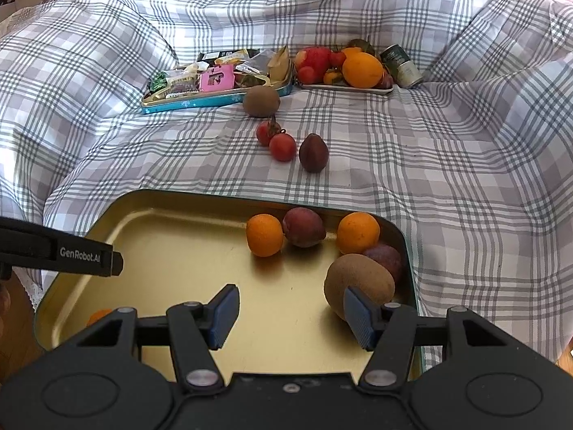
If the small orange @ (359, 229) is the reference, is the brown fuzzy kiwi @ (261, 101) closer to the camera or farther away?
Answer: farther
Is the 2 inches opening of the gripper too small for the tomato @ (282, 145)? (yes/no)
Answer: no
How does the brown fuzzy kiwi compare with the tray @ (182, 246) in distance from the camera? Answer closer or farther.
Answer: farther
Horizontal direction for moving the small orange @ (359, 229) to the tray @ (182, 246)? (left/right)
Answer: left
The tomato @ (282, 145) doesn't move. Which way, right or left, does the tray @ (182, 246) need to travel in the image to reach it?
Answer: right
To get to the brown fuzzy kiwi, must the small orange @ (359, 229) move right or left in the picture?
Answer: left
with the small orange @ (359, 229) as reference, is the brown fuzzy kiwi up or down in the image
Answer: up
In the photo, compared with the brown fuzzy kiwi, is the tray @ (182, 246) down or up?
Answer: down
